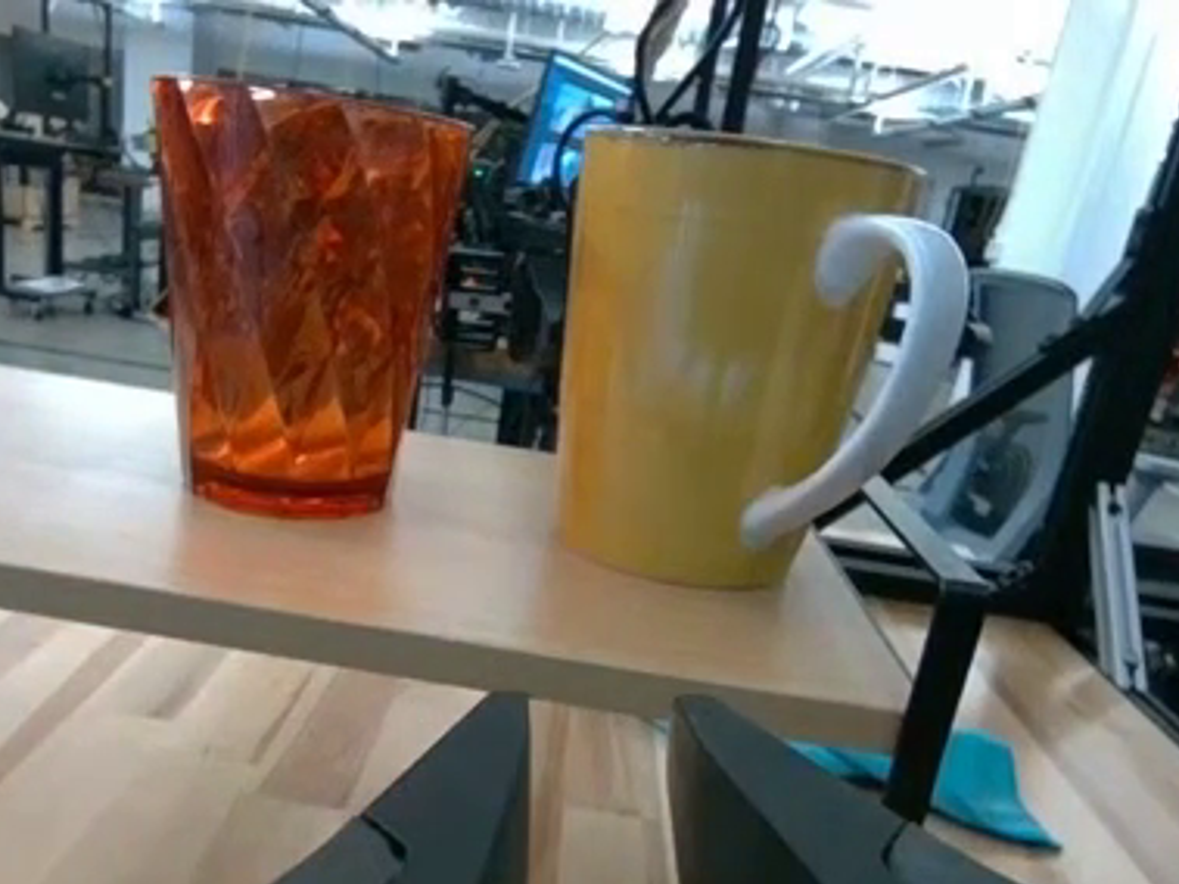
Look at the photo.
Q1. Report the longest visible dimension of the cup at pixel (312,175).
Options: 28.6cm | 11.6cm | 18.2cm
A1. 11.6cm

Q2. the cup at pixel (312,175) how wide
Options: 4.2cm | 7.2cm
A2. 7.2cm

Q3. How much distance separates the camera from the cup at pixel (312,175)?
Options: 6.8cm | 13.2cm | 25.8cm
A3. 25.8cm

